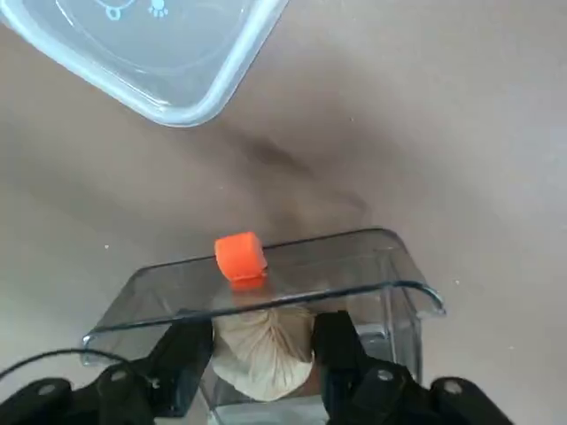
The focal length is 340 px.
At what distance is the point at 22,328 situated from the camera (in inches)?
10.16

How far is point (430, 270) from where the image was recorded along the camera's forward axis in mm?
217

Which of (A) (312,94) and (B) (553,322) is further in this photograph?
(B) (553,322)

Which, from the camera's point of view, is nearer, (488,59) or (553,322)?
(488,59)

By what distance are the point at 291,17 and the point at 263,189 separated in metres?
0.087

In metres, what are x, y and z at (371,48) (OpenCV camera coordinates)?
(0.040, -0.078, 0.158)

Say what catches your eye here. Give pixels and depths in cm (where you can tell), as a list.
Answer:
- matt brown tabletop (444, 132): 17.5 cm
- matt orange knob (240, 256): 14.5 cm
- translucent plastic lid (155, 49): 16.1 cm
- clear glossy plastic drawer (292, 292)

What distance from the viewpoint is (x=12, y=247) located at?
0.728 feet

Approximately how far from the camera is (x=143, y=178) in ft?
0.639

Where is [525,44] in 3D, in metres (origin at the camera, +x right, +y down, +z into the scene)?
(0.109, -0.078, 0.155)

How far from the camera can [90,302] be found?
0.796 ft

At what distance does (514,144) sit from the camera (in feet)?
0.579

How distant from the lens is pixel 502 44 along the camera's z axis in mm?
155

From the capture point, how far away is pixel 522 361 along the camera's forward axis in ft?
0.833

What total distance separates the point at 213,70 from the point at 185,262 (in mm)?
112

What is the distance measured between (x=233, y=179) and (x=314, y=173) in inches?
1.78

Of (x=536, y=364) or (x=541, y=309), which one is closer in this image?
(x=541, y=309)

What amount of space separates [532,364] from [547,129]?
0.183 metres
